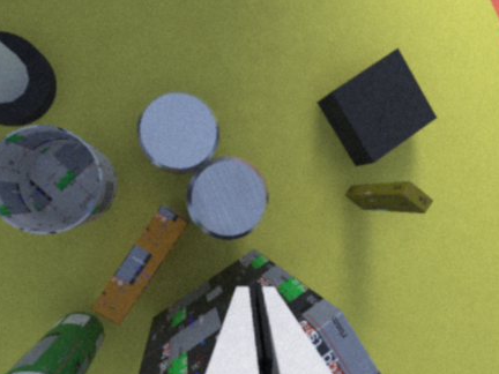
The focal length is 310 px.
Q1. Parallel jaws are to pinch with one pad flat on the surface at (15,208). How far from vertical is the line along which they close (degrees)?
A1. About 88 deg.

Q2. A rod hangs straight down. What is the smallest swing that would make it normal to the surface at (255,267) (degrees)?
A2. About 90 deg.

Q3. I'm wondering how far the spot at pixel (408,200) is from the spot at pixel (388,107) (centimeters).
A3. About 12.4 centimeters.

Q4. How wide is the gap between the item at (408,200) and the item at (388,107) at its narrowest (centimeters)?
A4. About 2.4 centimeters.

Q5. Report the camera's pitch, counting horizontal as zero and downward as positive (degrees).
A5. About 78 deg.

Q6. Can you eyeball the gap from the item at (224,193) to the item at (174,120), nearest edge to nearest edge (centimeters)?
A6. About 0.4 centimeters.

